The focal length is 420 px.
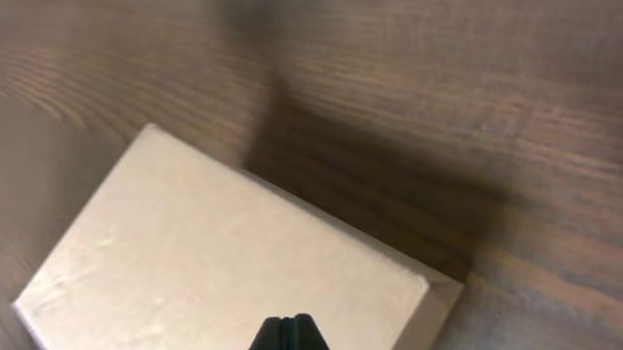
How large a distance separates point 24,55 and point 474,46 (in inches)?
23.21

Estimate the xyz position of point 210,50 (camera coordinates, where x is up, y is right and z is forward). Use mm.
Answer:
(116, -94, 388)

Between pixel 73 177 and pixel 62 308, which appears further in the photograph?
pixel 73 177

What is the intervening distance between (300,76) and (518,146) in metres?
0.17

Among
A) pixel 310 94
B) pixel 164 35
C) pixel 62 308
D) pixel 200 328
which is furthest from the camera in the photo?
pixel 164 35

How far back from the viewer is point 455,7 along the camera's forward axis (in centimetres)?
28.6

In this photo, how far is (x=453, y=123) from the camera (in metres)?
0.27

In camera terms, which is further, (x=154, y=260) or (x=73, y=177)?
(x=73, y=177)

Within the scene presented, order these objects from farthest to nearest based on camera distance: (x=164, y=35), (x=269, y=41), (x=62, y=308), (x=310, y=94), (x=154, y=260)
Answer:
(x=164, y=35) > (x=269, y=41) > (x=310, y=94) > (x=62, y=308) > (x=154, y=260)

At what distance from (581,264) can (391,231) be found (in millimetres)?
103

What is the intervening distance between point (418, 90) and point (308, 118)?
0.08 meters

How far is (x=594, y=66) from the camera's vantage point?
0.24 meters

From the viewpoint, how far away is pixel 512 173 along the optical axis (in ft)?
0.81

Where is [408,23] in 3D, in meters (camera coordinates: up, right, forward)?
(0.106, 0.068, 0.300)

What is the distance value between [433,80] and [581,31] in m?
0.08

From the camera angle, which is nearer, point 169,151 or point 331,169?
point 169,151

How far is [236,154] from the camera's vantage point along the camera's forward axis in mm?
347

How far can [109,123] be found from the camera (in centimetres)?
43.9

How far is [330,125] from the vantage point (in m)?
0.31

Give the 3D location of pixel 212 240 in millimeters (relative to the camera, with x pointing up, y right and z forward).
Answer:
(-34, -51, 210)

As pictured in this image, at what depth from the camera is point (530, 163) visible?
0.24 metres

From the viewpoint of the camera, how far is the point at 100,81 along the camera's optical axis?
46.3 centimetres
